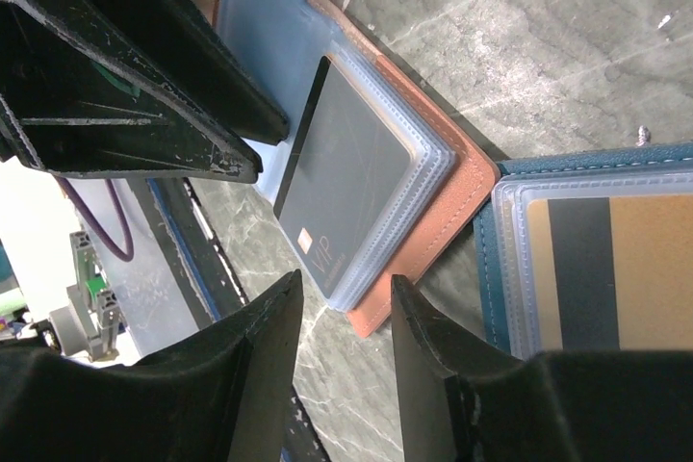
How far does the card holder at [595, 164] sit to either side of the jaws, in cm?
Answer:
Right: 6.1 cm
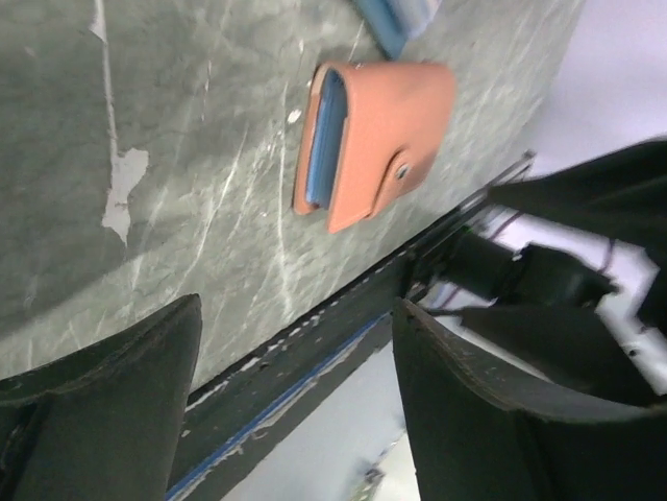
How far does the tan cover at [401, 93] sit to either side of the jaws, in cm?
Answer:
Right: 4.8 cm
